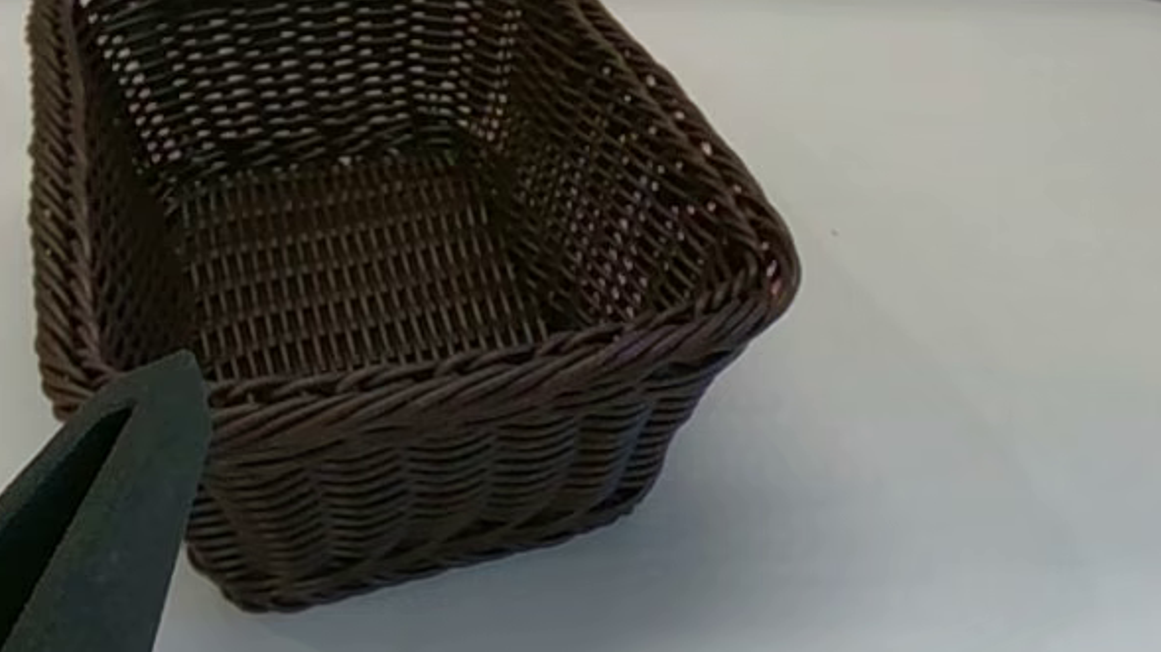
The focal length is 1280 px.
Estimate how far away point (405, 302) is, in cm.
47.4
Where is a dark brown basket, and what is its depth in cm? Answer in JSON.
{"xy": [393, 194], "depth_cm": 53.6}
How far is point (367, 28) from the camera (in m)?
0.541
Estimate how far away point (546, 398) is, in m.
0.319
